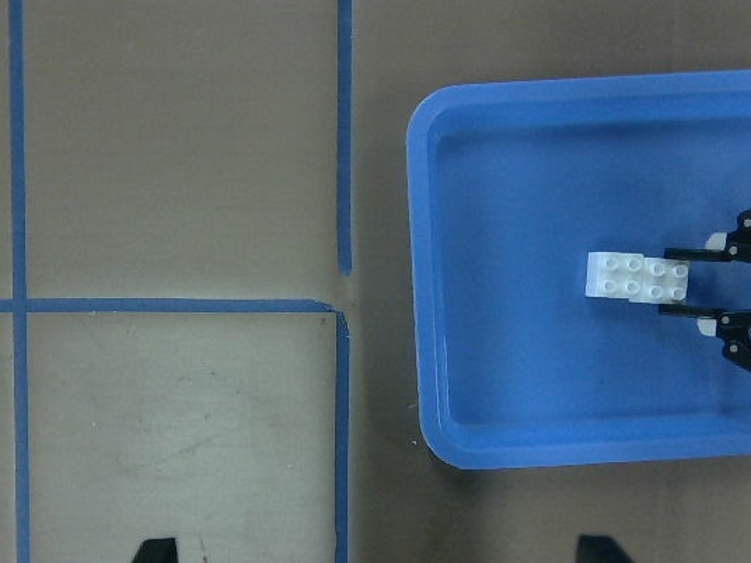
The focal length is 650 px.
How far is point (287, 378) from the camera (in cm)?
48.5
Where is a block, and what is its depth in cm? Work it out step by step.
Pixel: (628, 276)
Edges: (585, 273), (687, 283)
Span in pixels = √((687 − 585)² + (283 − 273)²) = 102 px
Actual span ≈ 7.0 cm
Distance = focal length × actual span / span in pixels = 650 × 7.0 / 102 = 44.6 cm
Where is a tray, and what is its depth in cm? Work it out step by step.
Pixel: (551, 455)
Edges: (588, 79), (606, 462)
Span in pixels = √((606 − 588)² + (462 − 79)²) = 383 px
Actual span ≈ 26.4 cm
Distance = focal length × actual span / span in pixels = 650 × 26.4 / 383 = 44.8 cm
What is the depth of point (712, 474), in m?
0.48
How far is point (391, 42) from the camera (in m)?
0.47
